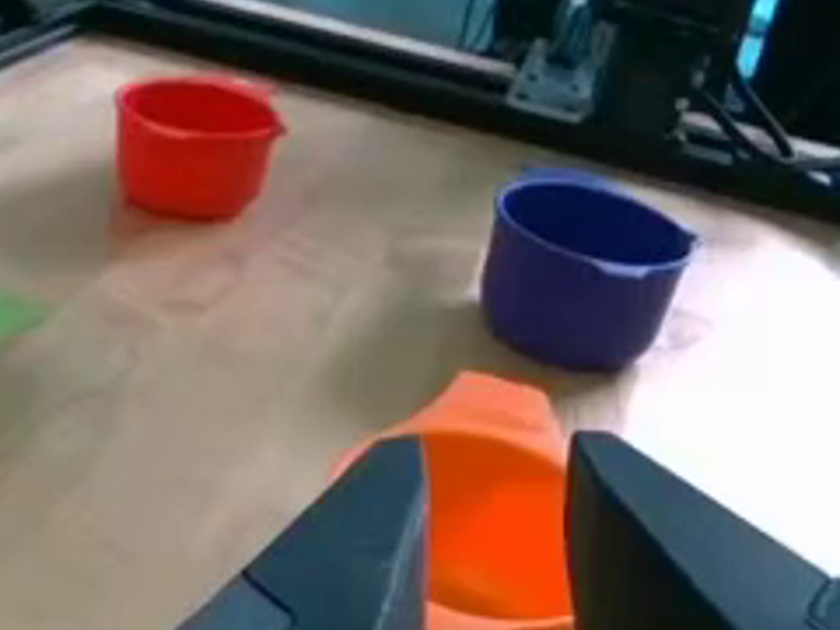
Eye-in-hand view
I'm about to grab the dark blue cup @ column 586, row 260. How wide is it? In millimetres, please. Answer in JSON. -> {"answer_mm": 76}
